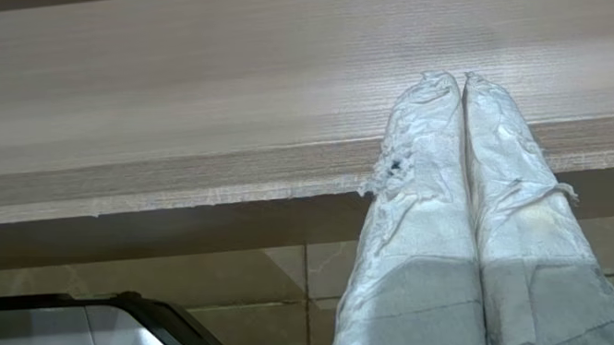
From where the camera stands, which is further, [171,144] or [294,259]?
[294,259]

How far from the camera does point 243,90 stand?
1.315 feet

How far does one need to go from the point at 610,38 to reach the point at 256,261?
0.414 m

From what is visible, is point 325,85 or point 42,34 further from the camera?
point 42,34

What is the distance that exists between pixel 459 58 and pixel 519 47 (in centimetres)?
3.9

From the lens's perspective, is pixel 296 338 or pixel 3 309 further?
pixel 296 338

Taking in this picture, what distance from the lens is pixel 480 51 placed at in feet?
1.200

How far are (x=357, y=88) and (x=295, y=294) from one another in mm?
303

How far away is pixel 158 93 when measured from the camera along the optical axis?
41.5 centimetres

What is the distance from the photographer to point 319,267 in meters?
0.617

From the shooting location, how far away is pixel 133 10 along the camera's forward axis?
429 mm

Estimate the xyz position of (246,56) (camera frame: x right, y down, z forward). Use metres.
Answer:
(-0.038, -0.077, 0.404)

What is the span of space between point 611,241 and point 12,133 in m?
0.513

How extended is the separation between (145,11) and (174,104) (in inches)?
2.81

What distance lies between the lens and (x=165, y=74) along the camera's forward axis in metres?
0.416

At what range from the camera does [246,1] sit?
410mm

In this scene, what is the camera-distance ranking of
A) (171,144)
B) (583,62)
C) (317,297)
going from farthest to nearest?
(317,297)
(171,144)
(583,62)

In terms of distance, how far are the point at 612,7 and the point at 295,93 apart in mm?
210

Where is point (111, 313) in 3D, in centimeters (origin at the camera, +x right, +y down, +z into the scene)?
(-12.0, 8.7, 41.0)

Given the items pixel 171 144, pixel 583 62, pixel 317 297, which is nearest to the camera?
pixel 583 62

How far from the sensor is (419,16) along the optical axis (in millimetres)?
380

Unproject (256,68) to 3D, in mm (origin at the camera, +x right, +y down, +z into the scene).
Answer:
(-31, -69, 401)

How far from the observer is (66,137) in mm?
425
